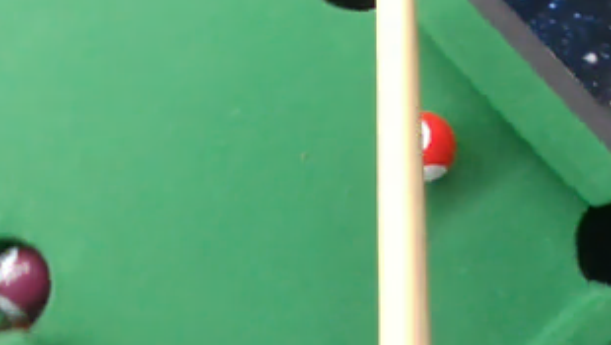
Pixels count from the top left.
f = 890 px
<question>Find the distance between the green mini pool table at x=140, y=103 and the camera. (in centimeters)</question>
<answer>33.3 cm</answer>
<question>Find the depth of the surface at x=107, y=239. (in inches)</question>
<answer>13.2 in</answer>
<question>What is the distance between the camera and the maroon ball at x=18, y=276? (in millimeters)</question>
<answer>336 mm</answer>
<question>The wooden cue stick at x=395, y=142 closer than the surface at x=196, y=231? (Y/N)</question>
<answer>Y</answer>
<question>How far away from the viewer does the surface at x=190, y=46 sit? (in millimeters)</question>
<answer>331 mm</answer>
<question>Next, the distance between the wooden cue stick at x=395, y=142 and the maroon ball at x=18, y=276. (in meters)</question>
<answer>0.199 m</answer>
